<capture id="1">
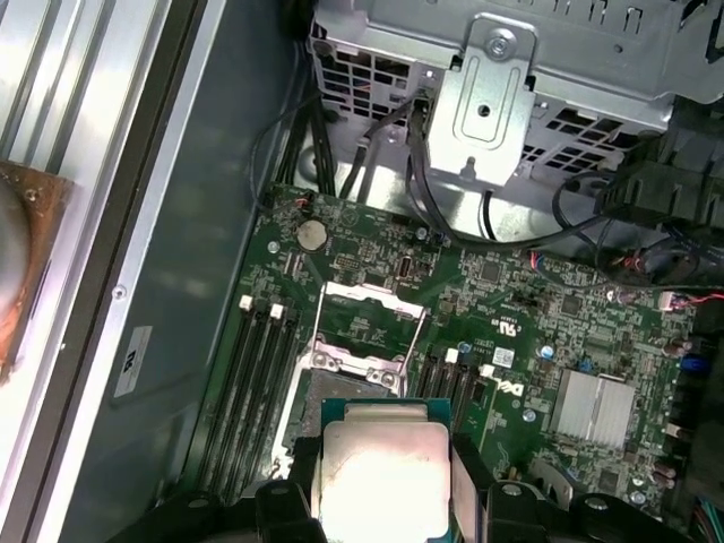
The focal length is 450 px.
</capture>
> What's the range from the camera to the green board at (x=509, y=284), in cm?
30.3 cm
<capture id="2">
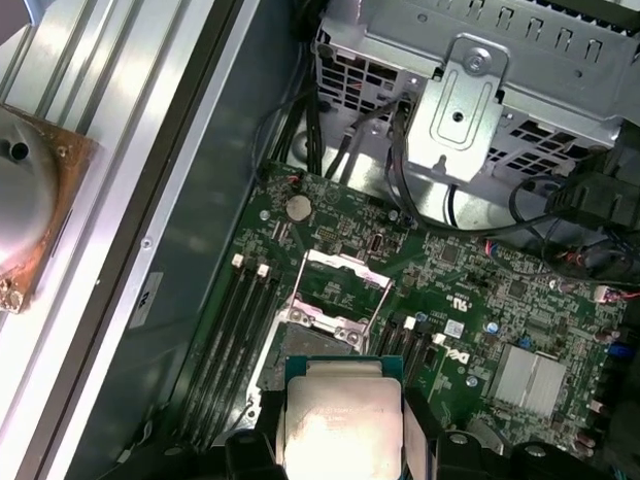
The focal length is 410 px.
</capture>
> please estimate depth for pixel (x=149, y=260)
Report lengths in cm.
17.0 cm
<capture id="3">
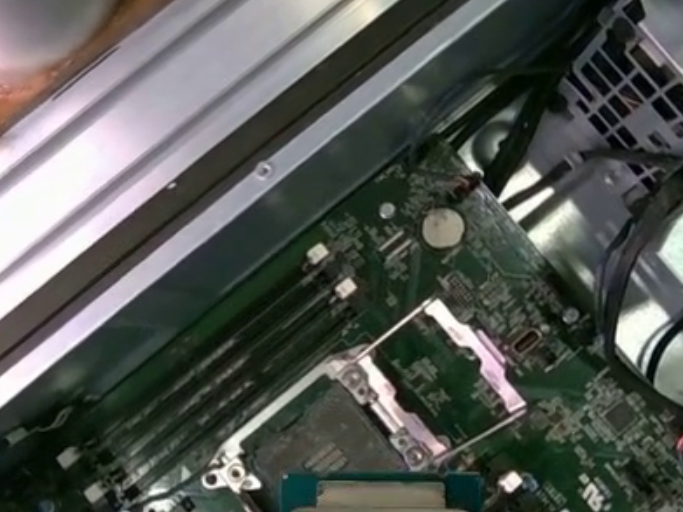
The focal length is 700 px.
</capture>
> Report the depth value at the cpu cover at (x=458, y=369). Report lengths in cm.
32.8 cm
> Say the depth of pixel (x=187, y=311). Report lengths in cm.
31.3 cm
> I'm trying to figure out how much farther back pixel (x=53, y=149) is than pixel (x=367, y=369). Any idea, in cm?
4.8 cm
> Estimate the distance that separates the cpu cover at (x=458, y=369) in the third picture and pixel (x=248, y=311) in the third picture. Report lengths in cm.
10.3 cm
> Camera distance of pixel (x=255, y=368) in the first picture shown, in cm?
29.7 cm
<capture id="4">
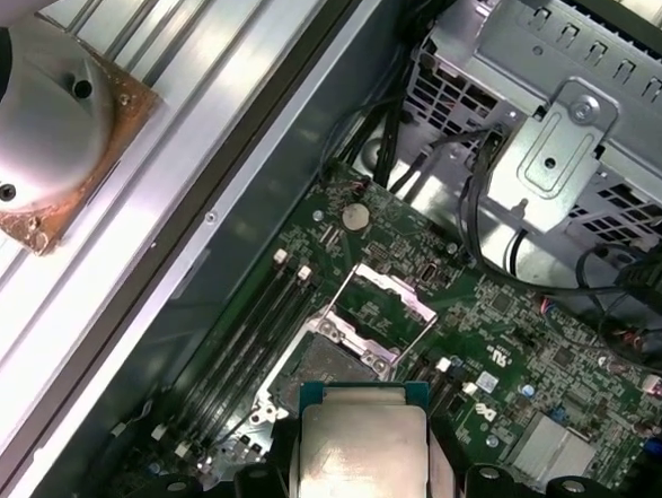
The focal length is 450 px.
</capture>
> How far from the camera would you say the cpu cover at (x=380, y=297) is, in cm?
32.4 cm
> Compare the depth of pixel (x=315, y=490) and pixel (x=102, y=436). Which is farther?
pixel (x=102, y=436)
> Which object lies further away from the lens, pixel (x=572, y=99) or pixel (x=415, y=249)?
pixel (x=415, y=249)
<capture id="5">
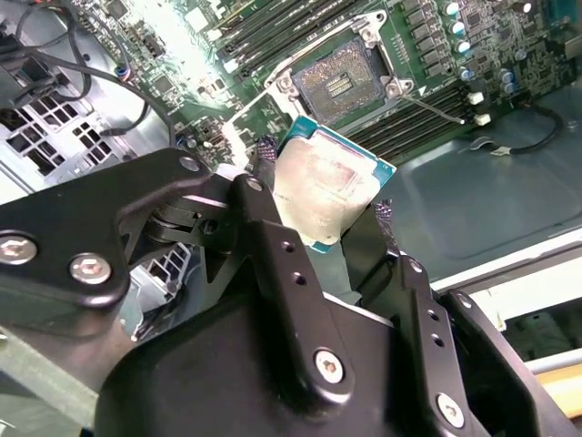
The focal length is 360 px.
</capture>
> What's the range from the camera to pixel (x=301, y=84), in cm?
28.4 cm
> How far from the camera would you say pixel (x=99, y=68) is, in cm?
29.7 cm
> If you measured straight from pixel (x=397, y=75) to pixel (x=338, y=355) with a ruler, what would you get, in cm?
26.4 cm
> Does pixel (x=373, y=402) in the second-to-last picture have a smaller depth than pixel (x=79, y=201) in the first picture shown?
yes
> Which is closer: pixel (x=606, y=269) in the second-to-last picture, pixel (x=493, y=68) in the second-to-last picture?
pixel (x=493, y=68) in the second-to-last picture
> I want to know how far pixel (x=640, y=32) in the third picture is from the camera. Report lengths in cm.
26.7 cm
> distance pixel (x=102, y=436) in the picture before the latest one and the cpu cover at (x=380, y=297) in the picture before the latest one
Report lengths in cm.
19.7 cm
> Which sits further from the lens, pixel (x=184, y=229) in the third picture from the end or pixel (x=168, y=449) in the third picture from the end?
pixel (x=168, y=449) in the third picture from the end
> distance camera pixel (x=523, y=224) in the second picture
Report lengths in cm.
30.1 cm
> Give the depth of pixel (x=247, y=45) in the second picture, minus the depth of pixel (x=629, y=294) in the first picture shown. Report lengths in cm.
-11.0 cm
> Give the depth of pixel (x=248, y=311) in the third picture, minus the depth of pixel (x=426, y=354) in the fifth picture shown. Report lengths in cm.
25.1 cm
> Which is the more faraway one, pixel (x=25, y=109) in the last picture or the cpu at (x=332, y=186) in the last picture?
pixel (x=25, y=109) in the last picture
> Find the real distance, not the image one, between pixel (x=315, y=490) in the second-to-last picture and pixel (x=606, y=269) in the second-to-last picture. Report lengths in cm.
29.7 cm
